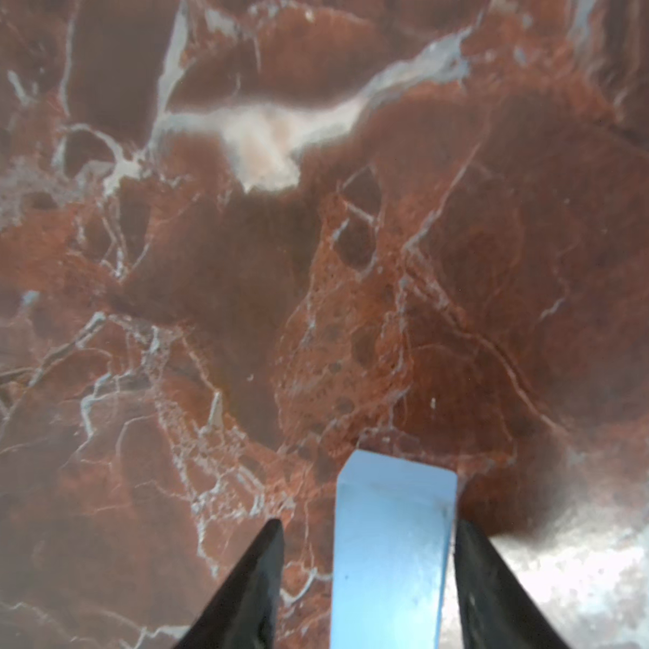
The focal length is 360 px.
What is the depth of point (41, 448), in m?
0.146
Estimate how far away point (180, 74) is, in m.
0.100
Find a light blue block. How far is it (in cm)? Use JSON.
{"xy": [396, 496], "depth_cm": 8.7}
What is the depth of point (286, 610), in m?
0.123
